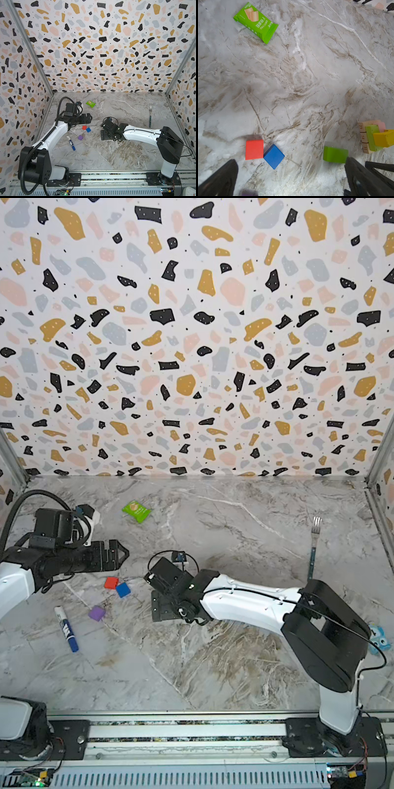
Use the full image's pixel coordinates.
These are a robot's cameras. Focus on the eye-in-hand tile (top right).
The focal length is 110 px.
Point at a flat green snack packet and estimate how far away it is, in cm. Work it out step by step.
Location: (256, 22)
Edges: (250, 30), (263, 14)
Size in pixels = √((263 − 250)² + (30 − 14)²) = 21 px
True size ≈ 4.6 cm
Depth = focal length × true size / size in pixels = 110 × 4.6 / 21 = 24.1 cm
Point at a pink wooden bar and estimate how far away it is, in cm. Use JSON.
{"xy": [382, 126], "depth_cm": 30.1}
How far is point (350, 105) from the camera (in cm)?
31.5
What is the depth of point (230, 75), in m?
0.219
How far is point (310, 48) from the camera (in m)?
0.300
